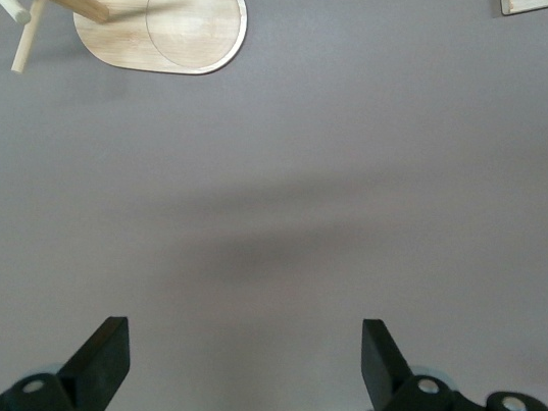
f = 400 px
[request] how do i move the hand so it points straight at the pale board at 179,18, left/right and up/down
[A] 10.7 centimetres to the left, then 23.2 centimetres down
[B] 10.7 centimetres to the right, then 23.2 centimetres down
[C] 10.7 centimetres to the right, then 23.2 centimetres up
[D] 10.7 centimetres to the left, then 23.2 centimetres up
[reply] [D]
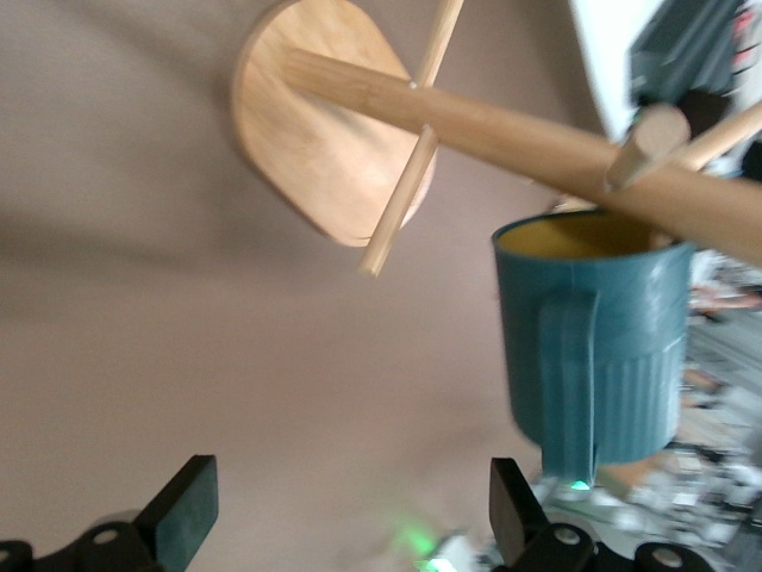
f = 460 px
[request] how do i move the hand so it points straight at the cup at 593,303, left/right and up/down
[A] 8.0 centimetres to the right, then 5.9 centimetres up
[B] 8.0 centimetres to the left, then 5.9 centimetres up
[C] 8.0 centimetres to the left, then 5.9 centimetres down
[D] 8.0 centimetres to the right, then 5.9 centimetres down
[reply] [A]
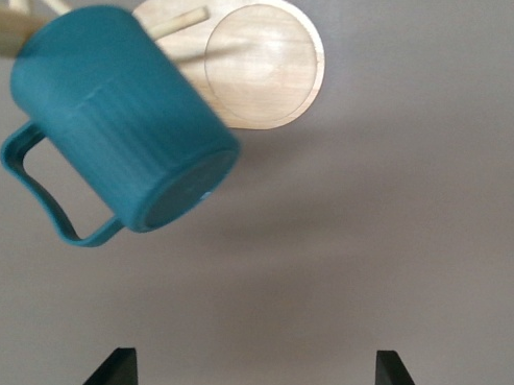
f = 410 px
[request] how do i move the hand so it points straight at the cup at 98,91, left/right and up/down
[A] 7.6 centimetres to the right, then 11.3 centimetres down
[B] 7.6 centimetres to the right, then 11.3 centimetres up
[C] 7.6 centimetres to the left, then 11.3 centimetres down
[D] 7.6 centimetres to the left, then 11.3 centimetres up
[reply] [D]
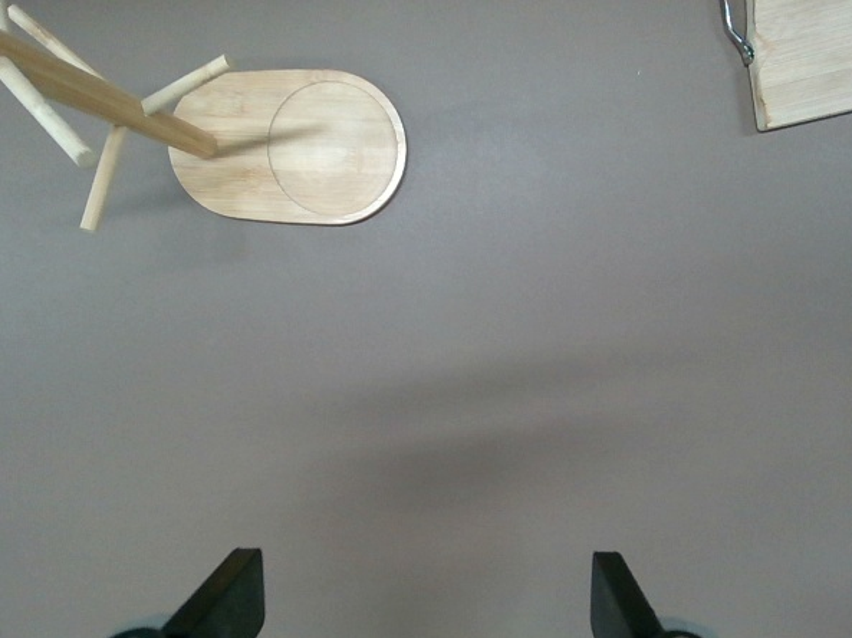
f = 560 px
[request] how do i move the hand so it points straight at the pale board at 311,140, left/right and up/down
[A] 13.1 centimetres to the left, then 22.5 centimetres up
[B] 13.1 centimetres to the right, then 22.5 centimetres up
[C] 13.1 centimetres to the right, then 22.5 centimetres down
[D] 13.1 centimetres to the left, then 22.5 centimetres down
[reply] [A]
